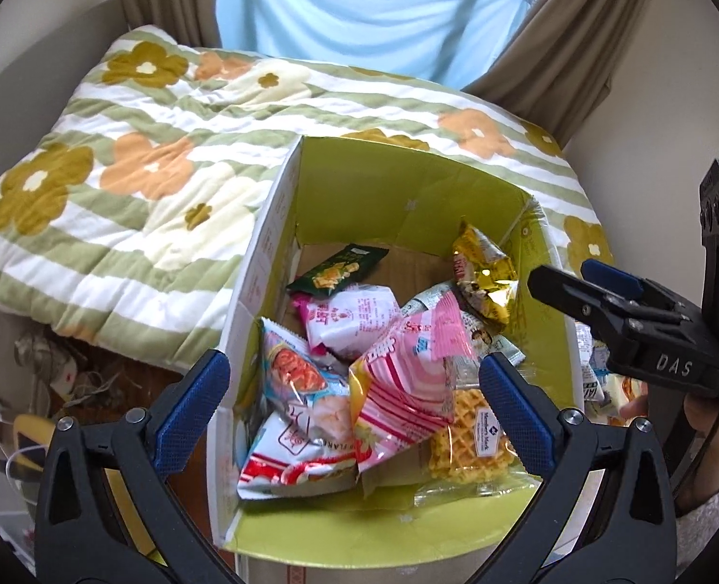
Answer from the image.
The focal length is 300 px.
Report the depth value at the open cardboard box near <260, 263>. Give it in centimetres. 19 centimetres
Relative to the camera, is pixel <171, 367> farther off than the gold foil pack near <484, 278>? Yes
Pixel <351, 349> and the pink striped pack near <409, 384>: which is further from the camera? Pixel <351, 349>
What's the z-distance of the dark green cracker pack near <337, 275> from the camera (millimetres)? 267 millimetres
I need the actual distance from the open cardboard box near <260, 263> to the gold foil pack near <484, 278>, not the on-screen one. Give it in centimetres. 20 centimetres
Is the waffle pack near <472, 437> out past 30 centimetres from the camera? No
